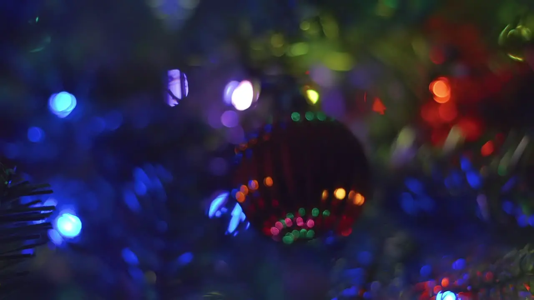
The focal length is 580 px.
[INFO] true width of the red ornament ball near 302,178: 65 millimetres
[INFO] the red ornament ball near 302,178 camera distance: 264 millimetres
